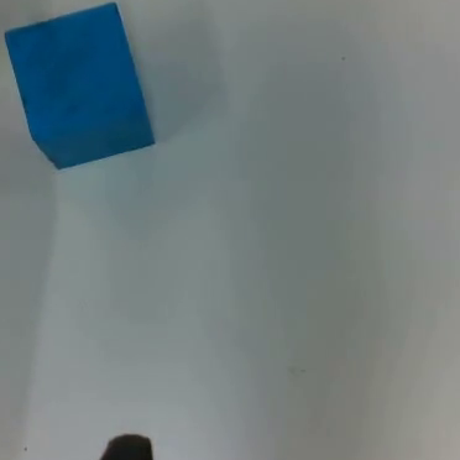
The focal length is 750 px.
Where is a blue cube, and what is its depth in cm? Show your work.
Pixel: (79, 87)
Endpoints: (61, 18), (98, 159)
Size in the image = sqrt((98 - 61)^2 + (159 - 18)^2) = 146 px
True size ≈ 6.3 cm
Depth = focal length * true size / size in the image = 750 * 6.3 / 146 = 32.4 cm
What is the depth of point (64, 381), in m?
0.34
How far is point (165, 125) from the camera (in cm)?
35.9
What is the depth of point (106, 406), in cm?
34.3
